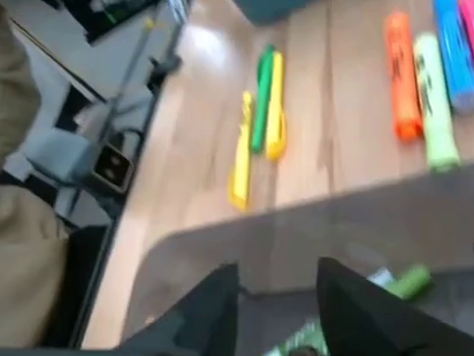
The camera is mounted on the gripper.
- Verify: TCP axis passes within 3 centimetres of the green marker at (266, 59).
- no
- Along the approach vector, what's the offset from the TCP to the green marker at (266, 59)? Tell me briefly.
- Approximately 31.7 centimetres.
